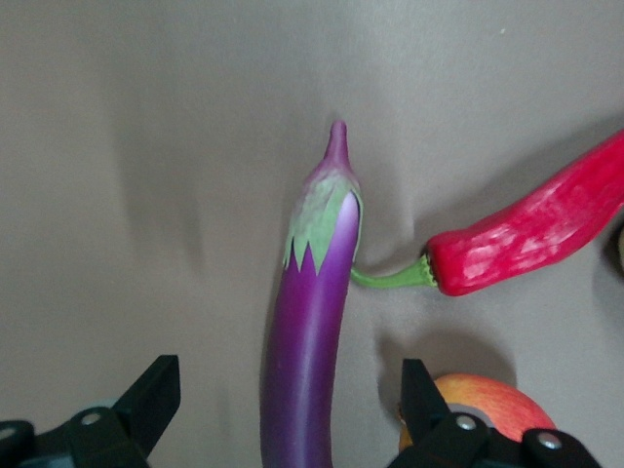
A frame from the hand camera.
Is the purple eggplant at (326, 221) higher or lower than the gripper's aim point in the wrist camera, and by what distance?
up 6.9 cm

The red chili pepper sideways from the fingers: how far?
right 11.8 cm

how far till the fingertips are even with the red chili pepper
approximately 2.2 cm

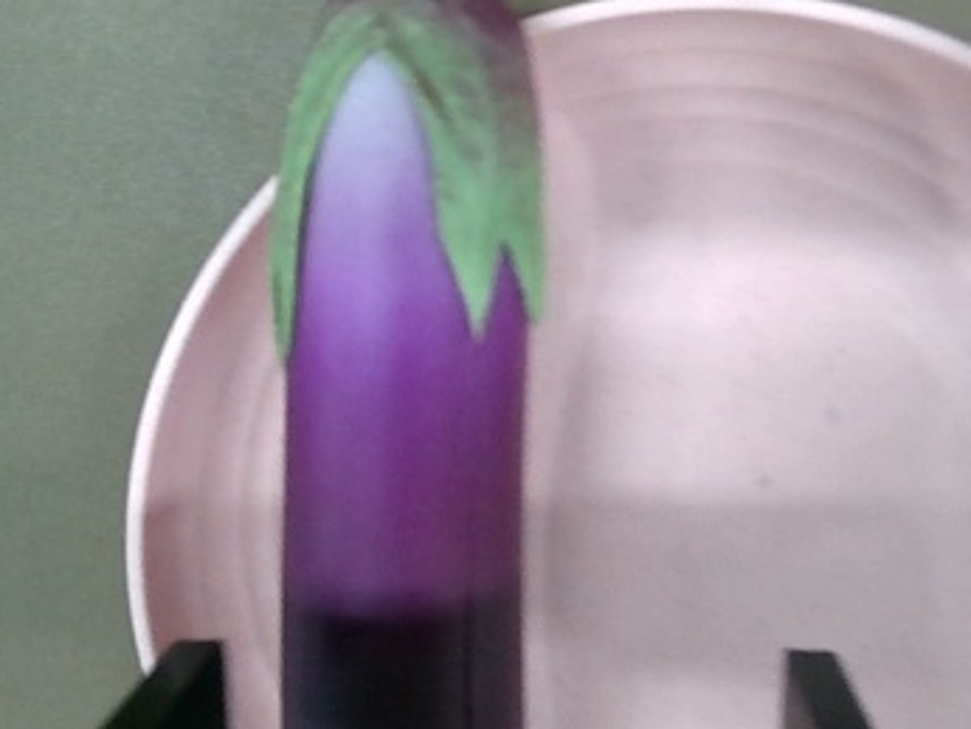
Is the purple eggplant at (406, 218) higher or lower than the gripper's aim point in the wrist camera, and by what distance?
up 7.6 cm

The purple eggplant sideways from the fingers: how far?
left 1.0 cm

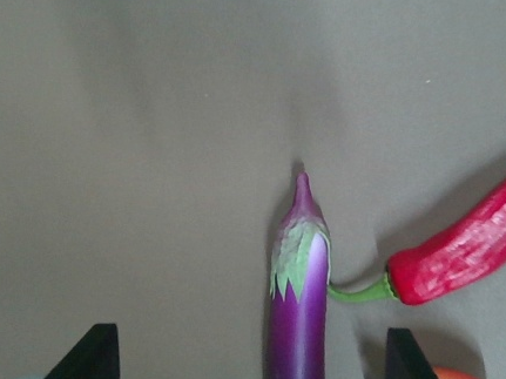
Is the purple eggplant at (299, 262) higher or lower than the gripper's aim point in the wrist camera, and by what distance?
up 0.5 cm

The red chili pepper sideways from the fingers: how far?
right 12.2 cm

